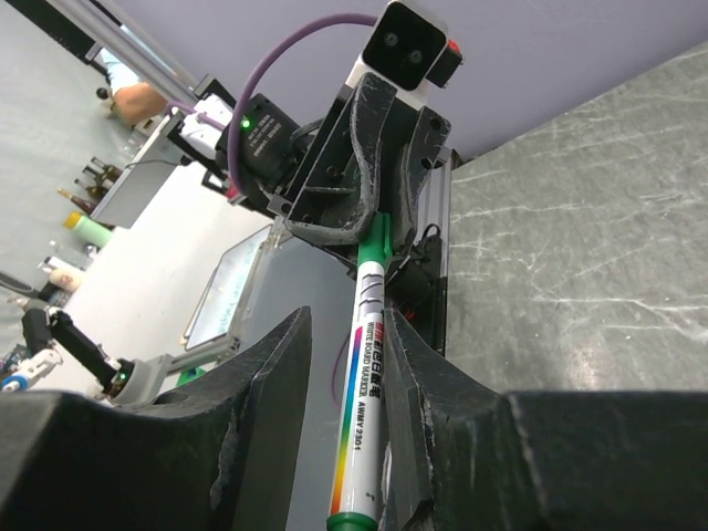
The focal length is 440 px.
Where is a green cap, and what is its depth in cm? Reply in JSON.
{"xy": [374, 248], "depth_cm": 17.1}
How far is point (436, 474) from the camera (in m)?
0.06
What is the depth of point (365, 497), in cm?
9.0
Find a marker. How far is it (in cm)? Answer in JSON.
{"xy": [357, 481], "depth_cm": 9.2}
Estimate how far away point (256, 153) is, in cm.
31.1
